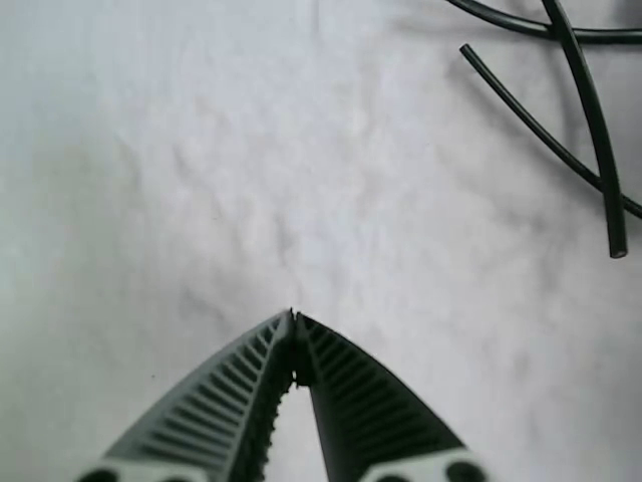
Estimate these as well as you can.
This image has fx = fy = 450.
| viewer distance to the spot at pixel [322, 400] (m) | 0.10 |
| nearest pick (the spot at pixel [18, 176], the spot at pixel [574, 433]) | spot at pixel [574, 433] |
| Euclidean the spot at pixel [377, 269]–the spot at pixel [18, 176] (m) | 0.16 |
| which farther the spot at pixel [243, 356] or the spot at pixel [377, 269] | spot at pixel [377, 269] |
| the spot at pixel [322, 400] distance from the spot at pixel [553, 100] (m) | 0.14 |
